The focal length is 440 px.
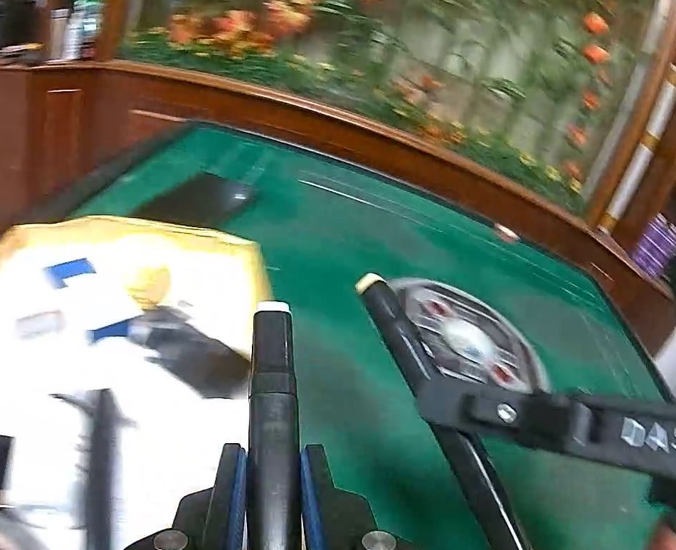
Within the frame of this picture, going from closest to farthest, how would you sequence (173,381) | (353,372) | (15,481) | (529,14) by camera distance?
(15,481)
(173,381)
(353,372)
(529,14)

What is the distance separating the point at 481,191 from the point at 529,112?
360mm

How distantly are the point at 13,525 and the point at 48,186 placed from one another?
5.083ft

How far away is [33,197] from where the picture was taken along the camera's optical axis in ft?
4.168

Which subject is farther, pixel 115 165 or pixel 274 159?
pixel 274 159

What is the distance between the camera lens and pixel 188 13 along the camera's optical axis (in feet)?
3.908

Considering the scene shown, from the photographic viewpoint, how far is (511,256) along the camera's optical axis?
67.5 cm

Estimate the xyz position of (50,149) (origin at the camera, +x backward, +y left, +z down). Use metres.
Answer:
(-1.230, 0.956, -0.474)

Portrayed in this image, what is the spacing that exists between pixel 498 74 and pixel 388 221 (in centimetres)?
106.7

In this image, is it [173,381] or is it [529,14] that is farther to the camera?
[529,14]

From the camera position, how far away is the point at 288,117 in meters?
1.291

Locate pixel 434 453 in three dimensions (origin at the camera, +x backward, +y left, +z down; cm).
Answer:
(-26.7, -6.7, 11.4)

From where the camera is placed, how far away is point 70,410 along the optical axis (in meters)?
0.164

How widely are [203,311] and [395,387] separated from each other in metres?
0.146

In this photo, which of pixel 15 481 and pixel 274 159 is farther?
pixel 274 159

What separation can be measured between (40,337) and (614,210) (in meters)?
1.853

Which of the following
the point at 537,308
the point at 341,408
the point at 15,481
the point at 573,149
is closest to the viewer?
the point at 15,481

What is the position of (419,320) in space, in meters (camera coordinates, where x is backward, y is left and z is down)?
(-0.398, -0.076, 0.041)

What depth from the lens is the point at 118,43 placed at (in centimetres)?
119.4

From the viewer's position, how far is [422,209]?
686 millimetres

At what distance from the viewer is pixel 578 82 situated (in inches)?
50.15

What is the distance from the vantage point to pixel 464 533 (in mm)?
221

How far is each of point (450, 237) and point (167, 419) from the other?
1.706 ft
